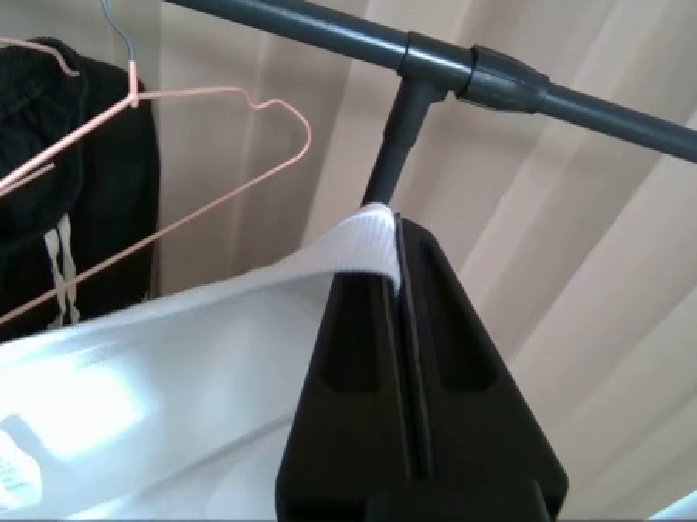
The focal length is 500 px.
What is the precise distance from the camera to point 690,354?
0.805m

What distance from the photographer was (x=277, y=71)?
1.876 ft

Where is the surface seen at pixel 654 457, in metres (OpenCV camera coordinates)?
(0.615, 0.396, 1.005)

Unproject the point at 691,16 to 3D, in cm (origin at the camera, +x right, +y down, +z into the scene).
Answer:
(33.9, -24.2, 48.9)

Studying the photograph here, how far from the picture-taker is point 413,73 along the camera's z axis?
0.985 ft

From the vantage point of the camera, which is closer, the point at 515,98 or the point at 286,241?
the point at 515,98

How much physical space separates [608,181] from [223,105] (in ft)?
1.581

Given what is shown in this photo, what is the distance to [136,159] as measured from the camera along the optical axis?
0.495 m

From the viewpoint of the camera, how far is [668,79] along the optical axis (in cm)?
52.9

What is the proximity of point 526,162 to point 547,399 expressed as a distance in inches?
20.09

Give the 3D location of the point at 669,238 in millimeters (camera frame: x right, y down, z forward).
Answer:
(428, -30, 664)

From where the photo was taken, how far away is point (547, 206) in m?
0.654

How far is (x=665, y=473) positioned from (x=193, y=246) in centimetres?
104.4

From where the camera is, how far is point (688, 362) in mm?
815

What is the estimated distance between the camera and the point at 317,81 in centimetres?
57.3

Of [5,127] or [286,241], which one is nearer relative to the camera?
[5,127]

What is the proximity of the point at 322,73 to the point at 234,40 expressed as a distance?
103 mm

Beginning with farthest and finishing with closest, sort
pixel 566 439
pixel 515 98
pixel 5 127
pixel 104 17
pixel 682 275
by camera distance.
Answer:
pixel 566 439, pixel 682 275, pixel 104 17, pixel 5 127, pixel 515 98

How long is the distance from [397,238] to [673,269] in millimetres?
729

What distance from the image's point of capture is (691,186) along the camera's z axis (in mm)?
611

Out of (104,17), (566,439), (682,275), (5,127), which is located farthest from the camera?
(566,439)

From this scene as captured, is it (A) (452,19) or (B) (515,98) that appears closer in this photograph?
(B) (515,98)

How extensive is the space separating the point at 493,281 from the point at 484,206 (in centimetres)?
14.1
